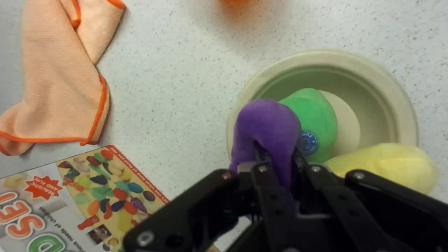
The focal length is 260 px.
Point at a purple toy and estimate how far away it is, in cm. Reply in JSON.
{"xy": [268, 123], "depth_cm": 15.1}
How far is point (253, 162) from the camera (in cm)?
15.0
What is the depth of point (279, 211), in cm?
9.0
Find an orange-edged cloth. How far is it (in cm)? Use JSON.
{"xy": [69, 26], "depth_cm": 30.3}
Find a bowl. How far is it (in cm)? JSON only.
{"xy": [333, 71], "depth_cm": 21.0}
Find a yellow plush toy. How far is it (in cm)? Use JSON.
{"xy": [399, 162], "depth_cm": 16.8}
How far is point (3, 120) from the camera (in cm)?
32.2
